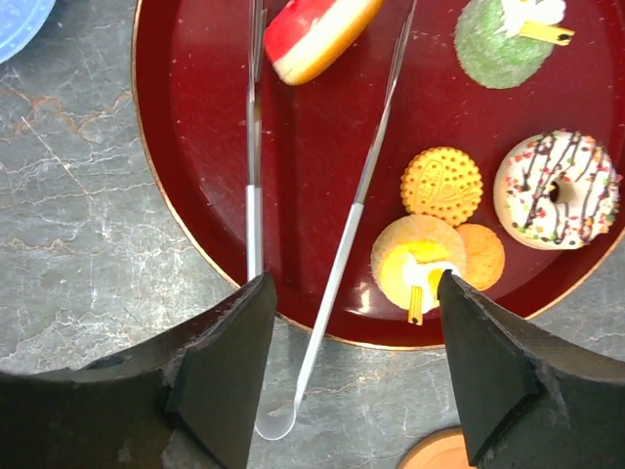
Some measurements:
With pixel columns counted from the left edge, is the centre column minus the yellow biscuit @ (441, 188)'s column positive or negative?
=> negative
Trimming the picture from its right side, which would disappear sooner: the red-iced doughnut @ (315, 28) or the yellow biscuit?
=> the yellow biscuit
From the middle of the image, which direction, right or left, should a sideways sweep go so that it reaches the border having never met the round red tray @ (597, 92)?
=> left
